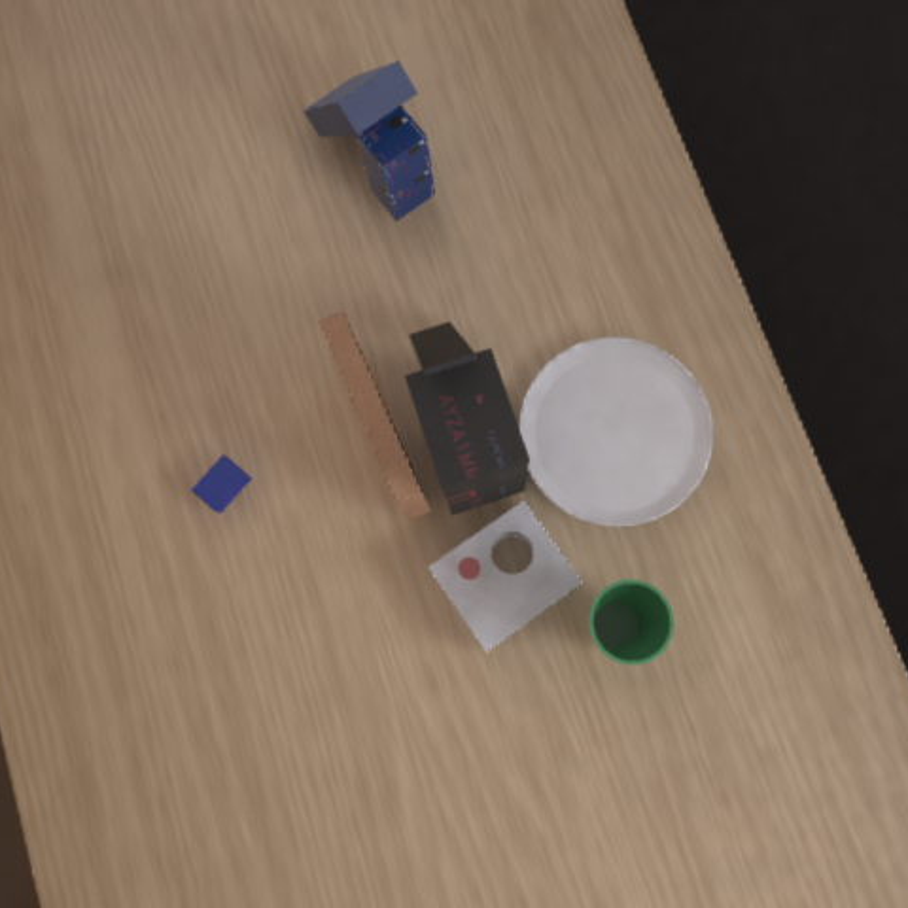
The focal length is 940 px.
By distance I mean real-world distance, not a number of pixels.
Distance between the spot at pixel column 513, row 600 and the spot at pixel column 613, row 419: 7.6 inches
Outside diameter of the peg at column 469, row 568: 0.7 inches
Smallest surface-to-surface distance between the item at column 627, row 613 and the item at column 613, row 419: 2.4 inches
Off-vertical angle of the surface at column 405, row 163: 1 deg
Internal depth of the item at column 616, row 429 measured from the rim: 0.4 inches
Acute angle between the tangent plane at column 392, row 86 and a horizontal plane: 35 deg
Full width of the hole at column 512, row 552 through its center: 1.4 inches
